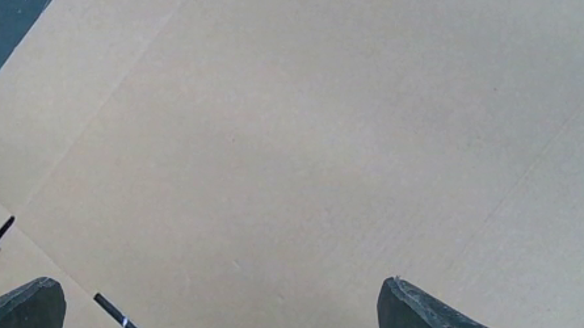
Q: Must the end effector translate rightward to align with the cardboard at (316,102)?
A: Yes
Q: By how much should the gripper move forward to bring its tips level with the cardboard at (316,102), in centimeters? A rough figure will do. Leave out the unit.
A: 13
